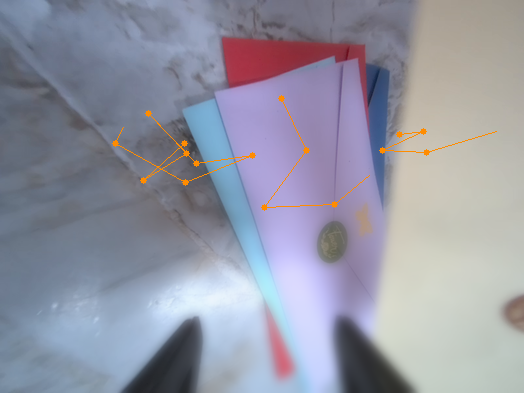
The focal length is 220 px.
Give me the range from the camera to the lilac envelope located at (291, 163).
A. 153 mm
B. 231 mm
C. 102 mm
A

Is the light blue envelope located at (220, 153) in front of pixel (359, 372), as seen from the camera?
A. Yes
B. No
B

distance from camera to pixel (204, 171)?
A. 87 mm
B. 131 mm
B

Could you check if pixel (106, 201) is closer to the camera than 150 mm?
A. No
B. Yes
B

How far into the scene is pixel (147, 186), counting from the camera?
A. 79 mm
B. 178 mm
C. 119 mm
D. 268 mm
C

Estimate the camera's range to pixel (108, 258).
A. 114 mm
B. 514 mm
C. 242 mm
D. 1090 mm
A

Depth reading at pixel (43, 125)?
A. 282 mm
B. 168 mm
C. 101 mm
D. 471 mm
C

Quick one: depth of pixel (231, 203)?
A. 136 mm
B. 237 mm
A

